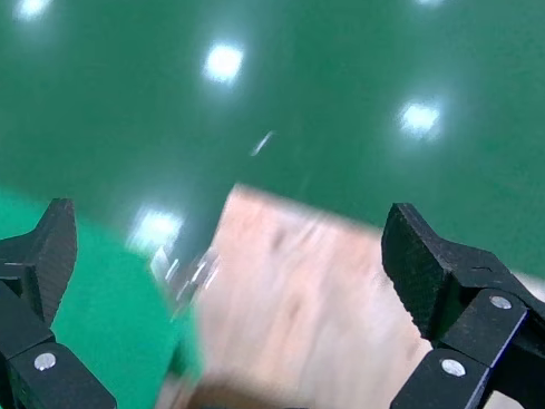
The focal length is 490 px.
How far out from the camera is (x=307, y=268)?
0.565 meters

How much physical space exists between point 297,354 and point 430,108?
0.381 metres

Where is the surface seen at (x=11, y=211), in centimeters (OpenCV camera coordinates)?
(-30.2, 0.8, 52.7)

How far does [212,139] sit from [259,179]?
0.268 ft

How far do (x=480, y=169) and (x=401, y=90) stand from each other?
0.479 ft

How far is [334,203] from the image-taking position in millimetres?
612

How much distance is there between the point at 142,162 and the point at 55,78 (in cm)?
17.8

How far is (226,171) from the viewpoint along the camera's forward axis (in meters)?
0.610

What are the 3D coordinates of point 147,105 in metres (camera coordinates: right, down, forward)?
(-0.166, -0.132, 0.628)

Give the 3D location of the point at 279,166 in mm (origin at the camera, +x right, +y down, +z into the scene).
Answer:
(7, -48, 621)

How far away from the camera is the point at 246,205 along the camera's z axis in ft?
1.919

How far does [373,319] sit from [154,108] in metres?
0.372

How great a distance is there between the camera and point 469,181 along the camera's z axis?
0.658 meters

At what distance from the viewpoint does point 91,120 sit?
0.605 metres

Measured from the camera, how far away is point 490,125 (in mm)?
696

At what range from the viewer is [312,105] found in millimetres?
668

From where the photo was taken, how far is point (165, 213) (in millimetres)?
572

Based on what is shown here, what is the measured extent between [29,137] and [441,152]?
53.1cm
